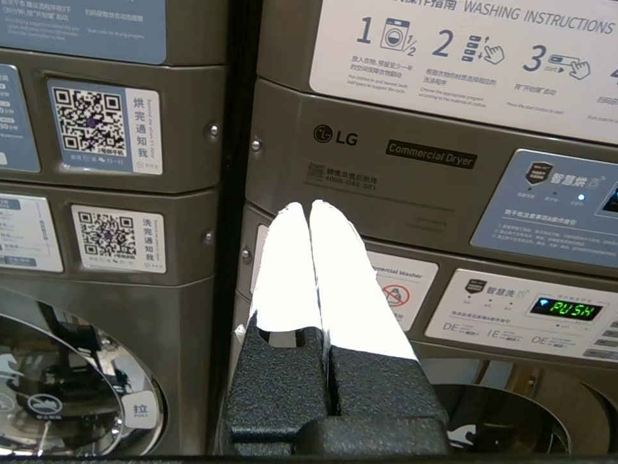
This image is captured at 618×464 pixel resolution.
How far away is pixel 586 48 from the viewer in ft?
1.038

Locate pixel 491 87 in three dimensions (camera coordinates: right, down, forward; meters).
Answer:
(0.140, -0.112, 0.335)

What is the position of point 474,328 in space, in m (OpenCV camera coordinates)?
(0.187, 0.109, 0.491)

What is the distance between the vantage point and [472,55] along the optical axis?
1.055ft

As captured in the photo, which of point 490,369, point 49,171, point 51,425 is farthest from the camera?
point 51,425

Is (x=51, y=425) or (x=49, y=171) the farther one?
(x=51, y=425)

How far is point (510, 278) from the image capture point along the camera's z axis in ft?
1.470

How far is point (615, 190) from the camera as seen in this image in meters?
0.383

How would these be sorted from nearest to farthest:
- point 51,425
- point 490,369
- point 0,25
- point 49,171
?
point 0,25
point 49,171
point 490,369
point 51,425

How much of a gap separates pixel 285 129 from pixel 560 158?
9.15 inches

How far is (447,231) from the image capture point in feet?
1.362

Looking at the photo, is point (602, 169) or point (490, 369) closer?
point (602, 169)

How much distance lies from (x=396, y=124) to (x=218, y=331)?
41.1 centimetres

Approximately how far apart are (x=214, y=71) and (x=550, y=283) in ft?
1.295

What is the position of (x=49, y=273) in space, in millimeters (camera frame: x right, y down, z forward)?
(-311, 50, 476)

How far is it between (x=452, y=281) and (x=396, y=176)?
141 millimetres

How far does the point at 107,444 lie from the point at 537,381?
0.691m

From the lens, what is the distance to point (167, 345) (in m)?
0.573

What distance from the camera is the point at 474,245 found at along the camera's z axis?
1.391 feet

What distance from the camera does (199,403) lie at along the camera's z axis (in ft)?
2.265

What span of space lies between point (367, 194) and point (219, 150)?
0.159 meters

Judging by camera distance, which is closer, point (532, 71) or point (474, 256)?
point (532, 71)

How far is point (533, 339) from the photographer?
1.641ft
